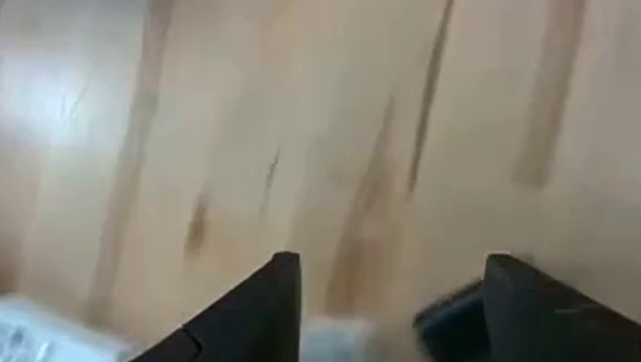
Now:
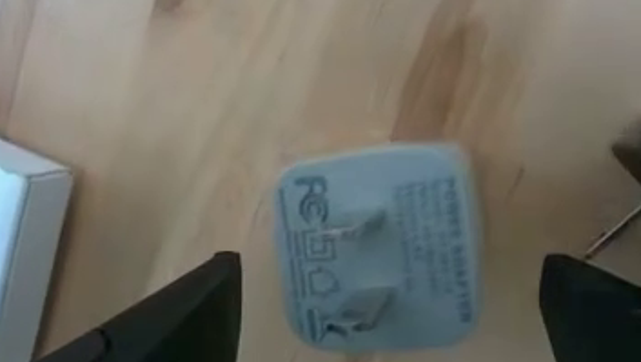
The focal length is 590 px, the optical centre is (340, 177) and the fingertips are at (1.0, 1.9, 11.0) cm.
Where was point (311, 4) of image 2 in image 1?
[275, 235]
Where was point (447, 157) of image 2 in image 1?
[354, 330]
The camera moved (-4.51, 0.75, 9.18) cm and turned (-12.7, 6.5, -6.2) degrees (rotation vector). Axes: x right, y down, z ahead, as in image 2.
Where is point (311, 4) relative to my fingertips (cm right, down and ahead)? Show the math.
In image 1: (275, 235)
Lens distortion: small
Corrected for the turn = (275, 235) rotated by (12.7, -6.5, 6.2) degrees = (207, 92)
Shift in x = 207 - 311 = -104 px
Pixels from centre = 207 - 340 = -133 px
Depth = (focal length * move right - pixels from centre * move ahead) / shift = (590 * (-4.51) - (-133) * 9.18) / (-104) = (-2660.9 - (-1220.94)) / (-104) = -1439.96 / (-104) = 13.8 cm
Right of the camera = (x - centre x) * depth / focal length = (311 - 340) * 13.8 / 590 = -0.7 cm
Down from the camera = (y - centre y) * depth / focal length = (4 - 177) * 13.8 / 590 = -4.0 cm
Offset = (right, down, depth) - fingertips = (-0.7, -4.0, 13.8) - (1.0, 1.9, 11.0) = (-1.7, -5.9, 2.8) cm
Is that point where the fingertips would close? no
